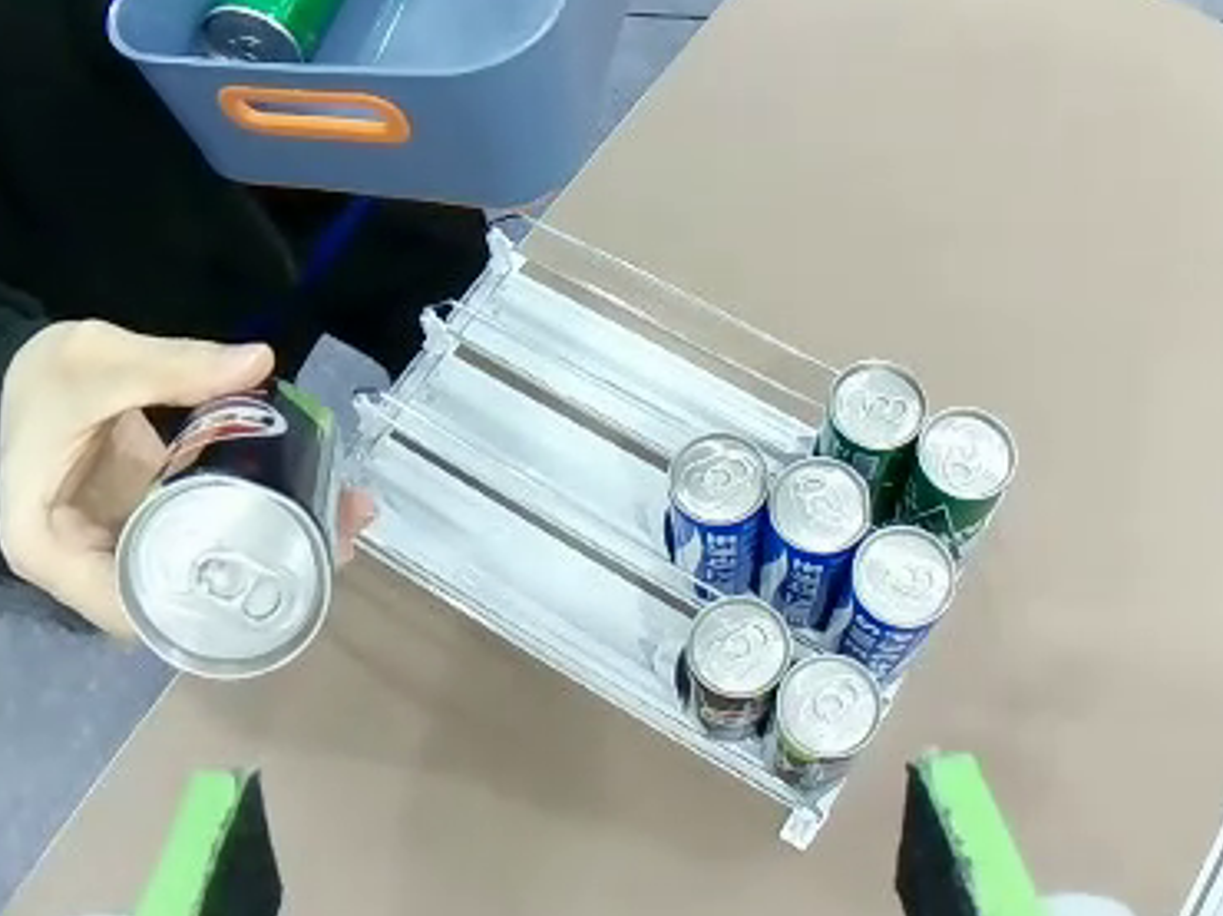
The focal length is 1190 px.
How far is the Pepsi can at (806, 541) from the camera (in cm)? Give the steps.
Physical span ≈ 4.3 cm
Edge pixels: (768, 526), (848, 559)
Span in the image = √((848 - 768)² + (559 - 526)²) = 87 px
Depth = focal length · physical span / span in the image = 1190 · 4.3 / 87 = 58.8 cm
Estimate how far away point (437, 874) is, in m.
0.647
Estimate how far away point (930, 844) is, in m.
0.130
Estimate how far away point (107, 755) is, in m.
1.593
